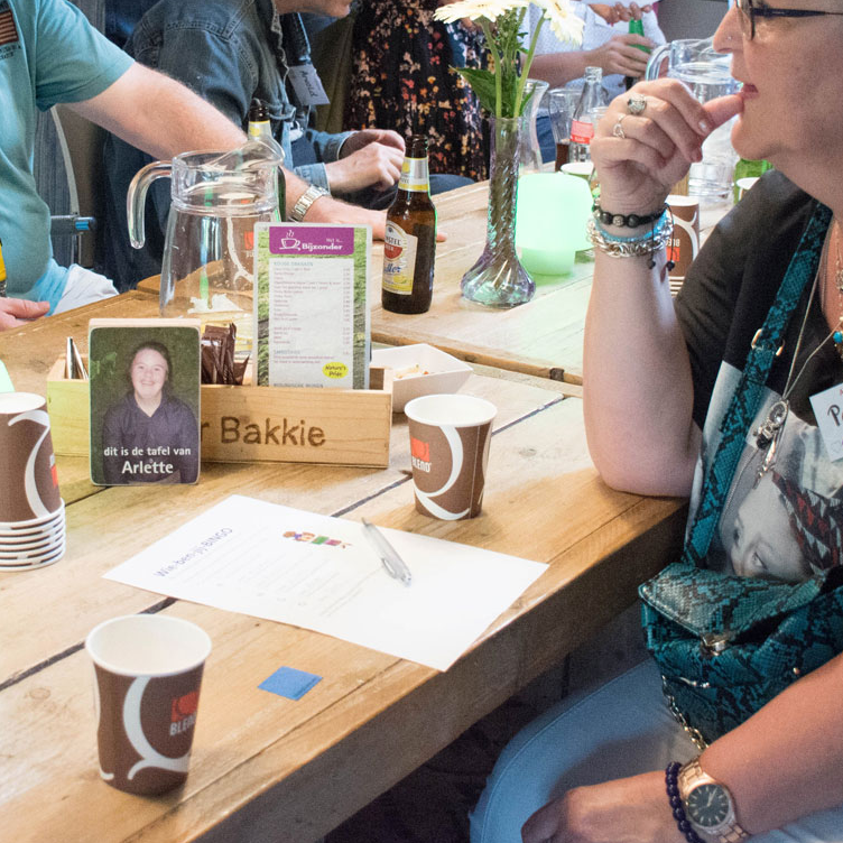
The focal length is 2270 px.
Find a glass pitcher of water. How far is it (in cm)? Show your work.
Location: (212, 233)
Edges: (214, 155), (235, 352)
Size in the image = √((235 − 214)² + (352 − 155)²) = 198 px
Physical size ≈ 18.5 cm
Distance from the camera = focal length × physical size / size in the image = 2270 × 18.5 / 198 = 212.1 cm
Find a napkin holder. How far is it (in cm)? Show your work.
Location: (261, 420)
Edges: (48, 413), (385, 425)
Size in the image = √((385 − 48)² + (425 − 413)²) = 337 px
Physical size ≈ 29.1 cm
Distance from the camera = focal length × physical size / size in the image = 2270 × 29.1 / 337 = 196.0 cm
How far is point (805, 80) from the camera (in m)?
1.782
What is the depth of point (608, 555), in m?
1.821
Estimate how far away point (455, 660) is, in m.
1.634
